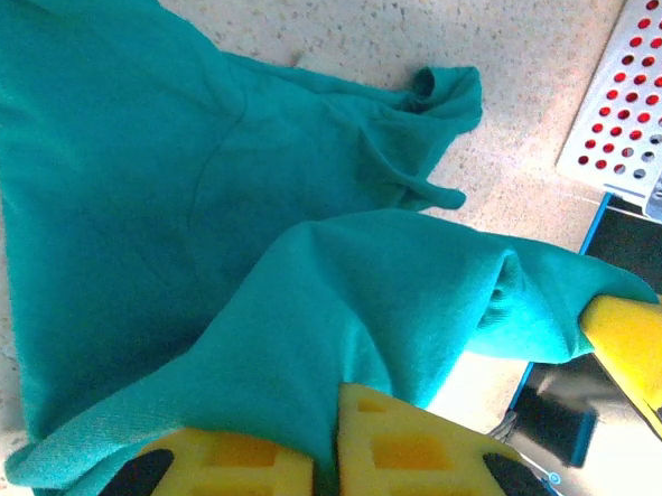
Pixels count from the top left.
(1) Please determine how far apart the point at (419, 22) and the point at (539, 153) are.
[a] 104.2 cm
[b] 47.5 cm
[c] 21.7 cm
[d] 9.9 cm
Solution: c
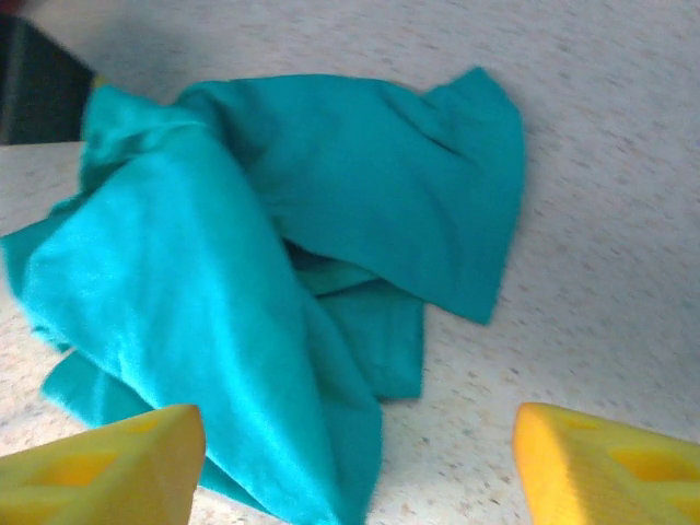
(2) Please determine how far apart the point at (550, 97) and the point at (37, 90) are.
[a] 14.1 cm
[b] 26.2 cm
Solution: b
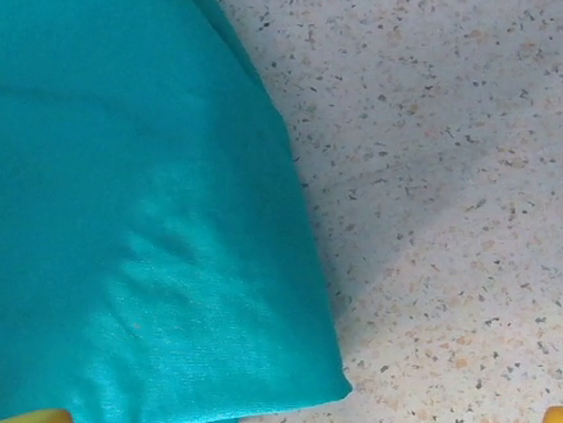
(3) Please determine how far apart the point at (187, 421) and the point at (363, 421) are.
[a] 4.8 cm
[b] 6.9 cm
Solution: b
